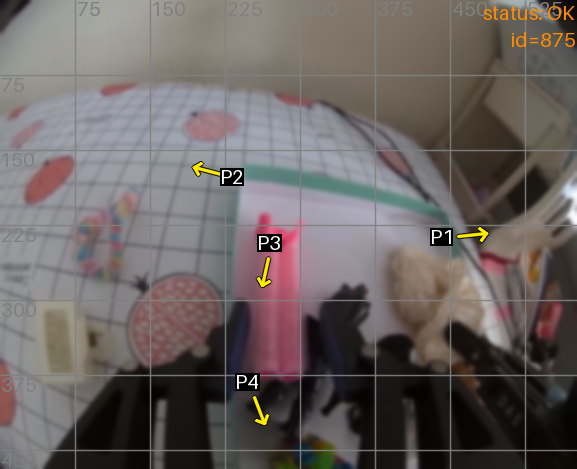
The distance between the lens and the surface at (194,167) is 200 mm.
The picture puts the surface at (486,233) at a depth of 340 mm.
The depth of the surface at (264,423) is 108 mm.
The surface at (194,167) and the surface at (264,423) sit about 211 mm from each other.
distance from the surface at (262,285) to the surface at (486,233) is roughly 456 mm
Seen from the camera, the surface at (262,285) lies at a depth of 121 mm.
